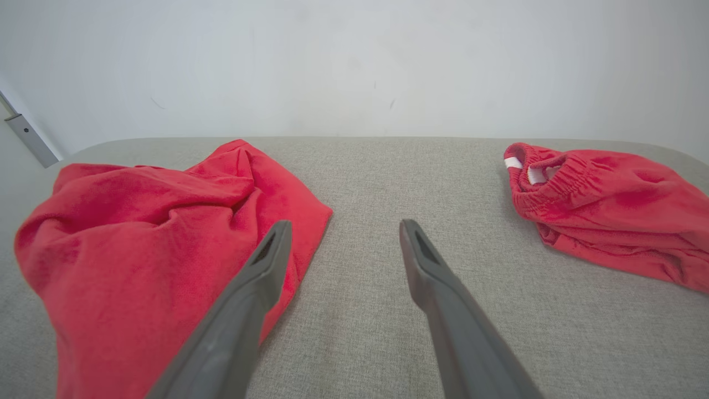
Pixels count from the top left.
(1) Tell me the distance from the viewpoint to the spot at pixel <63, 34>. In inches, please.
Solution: Maybe 23 inches.
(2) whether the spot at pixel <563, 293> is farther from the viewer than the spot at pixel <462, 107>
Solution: no
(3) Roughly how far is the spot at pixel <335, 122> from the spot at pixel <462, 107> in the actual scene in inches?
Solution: 10 inches or so.
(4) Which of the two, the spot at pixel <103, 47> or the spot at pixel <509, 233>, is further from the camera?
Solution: The spot at pixel <103, 47> is the farther one.
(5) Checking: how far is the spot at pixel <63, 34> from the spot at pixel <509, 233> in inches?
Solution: Close to 37 inches.
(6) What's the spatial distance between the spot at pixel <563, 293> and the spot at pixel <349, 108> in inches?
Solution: Close to 18 inches.
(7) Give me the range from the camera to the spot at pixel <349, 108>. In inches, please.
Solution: It's about 21 inches away.
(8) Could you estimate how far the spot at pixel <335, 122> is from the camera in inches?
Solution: 22 inches, roughly.
